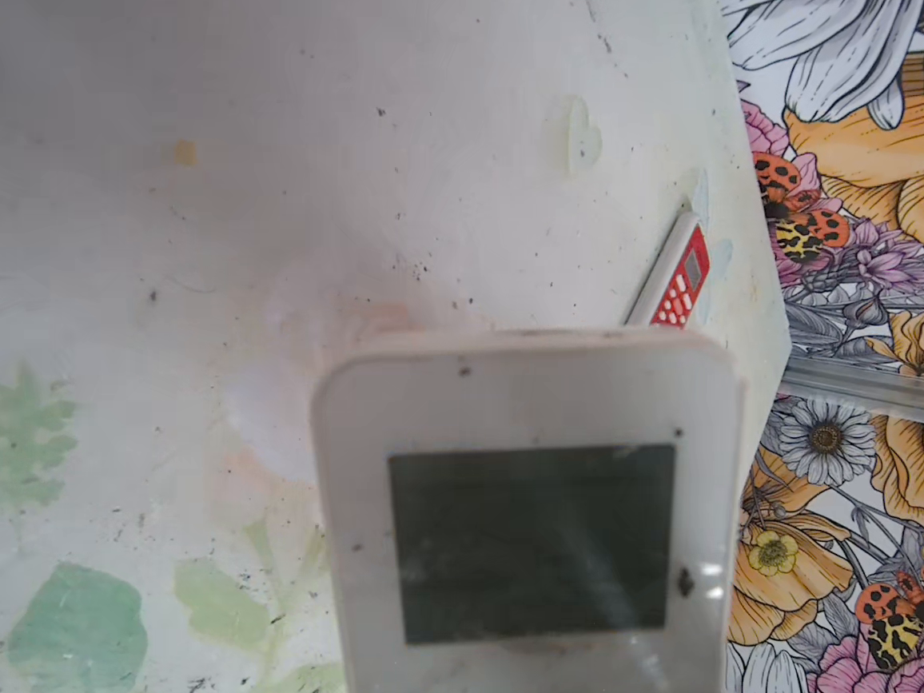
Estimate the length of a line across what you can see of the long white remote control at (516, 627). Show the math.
Physical size ≈ 4.9 cm
Endpoints: (340, 627), (725, 627)
Apparent size = 725 − 340 = 385 px
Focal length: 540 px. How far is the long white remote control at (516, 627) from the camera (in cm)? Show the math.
Distance from the camera = focal length × physical size ÷ apparent size = 540 × 4.9 ÷ 385 = 6.9 cm
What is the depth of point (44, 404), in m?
0.141
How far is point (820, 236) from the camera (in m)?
0.542
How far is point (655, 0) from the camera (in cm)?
31.1
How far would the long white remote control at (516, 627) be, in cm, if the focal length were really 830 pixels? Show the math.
Distance from the camera = focal length × physical size ÷ apparent size = 830 × 4.9 ÷ 385 = 10.6 cm
